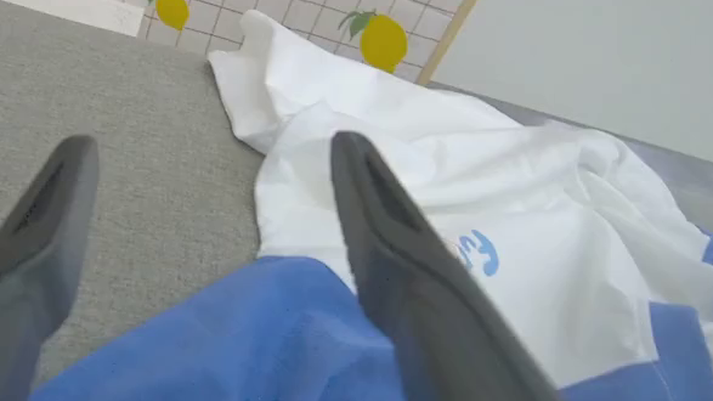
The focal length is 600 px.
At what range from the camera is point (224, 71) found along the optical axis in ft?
1.274

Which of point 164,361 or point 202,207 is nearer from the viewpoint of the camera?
point 164,361

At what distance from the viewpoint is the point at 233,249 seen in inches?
10.91

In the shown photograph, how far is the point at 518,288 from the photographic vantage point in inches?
13.18

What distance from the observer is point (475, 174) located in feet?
1.282

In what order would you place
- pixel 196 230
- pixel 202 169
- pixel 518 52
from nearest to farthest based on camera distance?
pixel 196 230
pixel 202 169
pixel 518 52

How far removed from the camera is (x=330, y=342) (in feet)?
0.798

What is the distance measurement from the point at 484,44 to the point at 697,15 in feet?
1.279

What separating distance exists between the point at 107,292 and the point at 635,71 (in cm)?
129.8

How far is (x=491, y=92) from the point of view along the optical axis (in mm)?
1279

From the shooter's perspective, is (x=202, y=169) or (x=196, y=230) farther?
(x=202, y=169)

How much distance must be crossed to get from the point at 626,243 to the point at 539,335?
4.93 inches

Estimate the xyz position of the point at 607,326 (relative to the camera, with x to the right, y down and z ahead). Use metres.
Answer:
(0.109, 0.055, 0.317)

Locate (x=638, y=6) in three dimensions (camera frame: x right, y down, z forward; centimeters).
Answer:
(50.9, -36.1, 122.1)

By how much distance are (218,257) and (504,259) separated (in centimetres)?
15.7

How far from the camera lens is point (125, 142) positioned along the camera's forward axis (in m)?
0.298

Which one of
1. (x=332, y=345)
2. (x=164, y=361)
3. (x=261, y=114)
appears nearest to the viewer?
(x=164, y=361)

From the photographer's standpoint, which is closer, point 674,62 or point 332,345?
point 332,345

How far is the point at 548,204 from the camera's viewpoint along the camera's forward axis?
0.424 m

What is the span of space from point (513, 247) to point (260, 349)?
17.5cm

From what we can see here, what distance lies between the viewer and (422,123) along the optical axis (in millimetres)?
413

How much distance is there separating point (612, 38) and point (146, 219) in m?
1.191

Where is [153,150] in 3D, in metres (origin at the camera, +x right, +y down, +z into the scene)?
(-0.106, -0.025, 0.304)
